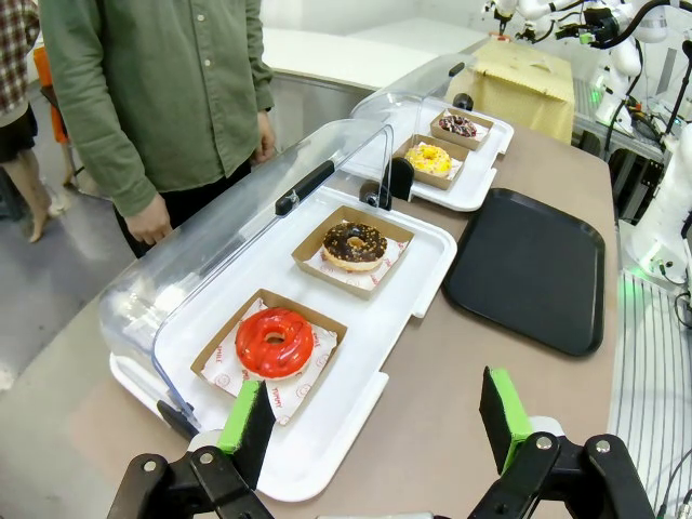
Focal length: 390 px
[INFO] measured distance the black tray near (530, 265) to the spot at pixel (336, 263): 12.7 inches.
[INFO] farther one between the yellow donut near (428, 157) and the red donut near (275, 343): The yellow donut.
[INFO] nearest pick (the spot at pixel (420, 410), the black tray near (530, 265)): The spot at pixel (420, 410).
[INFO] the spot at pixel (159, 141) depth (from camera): 24.2 inches.
